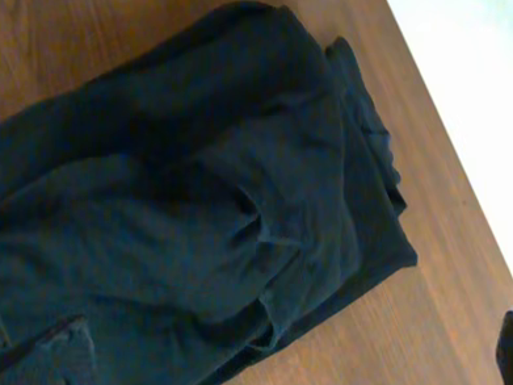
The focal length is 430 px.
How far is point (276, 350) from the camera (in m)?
0.344
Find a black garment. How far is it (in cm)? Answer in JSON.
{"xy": [176, 204], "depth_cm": 26.8}
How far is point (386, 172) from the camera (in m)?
0.445
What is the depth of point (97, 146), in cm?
26.3
